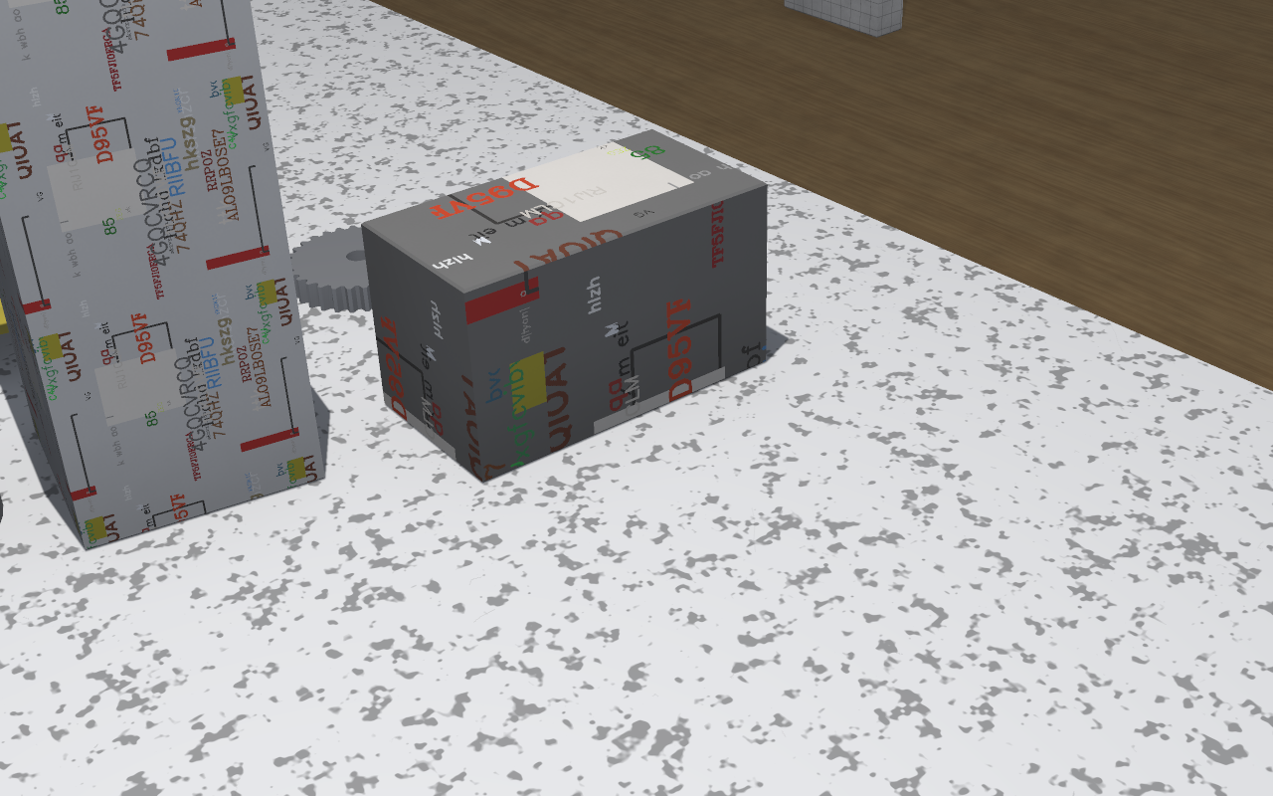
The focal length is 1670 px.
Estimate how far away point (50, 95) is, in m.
0.431
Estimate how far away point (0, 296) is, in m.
0.524
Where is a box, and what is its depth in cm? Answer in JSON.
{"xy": [567, 298], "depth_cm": 50.9}
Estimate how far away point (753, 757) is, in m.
0.413
